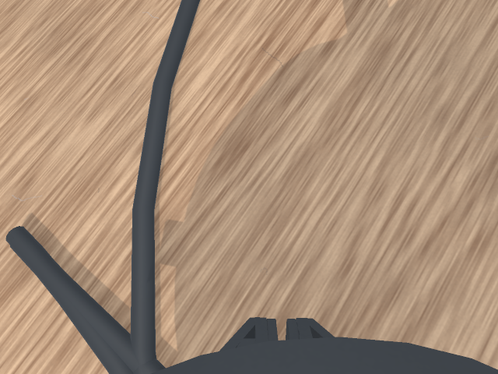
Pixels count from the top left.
gap fingertips the spot at pixel (446, 100) - 3.5 inches.
the spot at pixel (12, 84) left/right from fingers - Left 4.1 inches.
forward distance from the fingertips along the gripper's pointing direction to the spot at pixel (12, 84) - 3.3 inches.
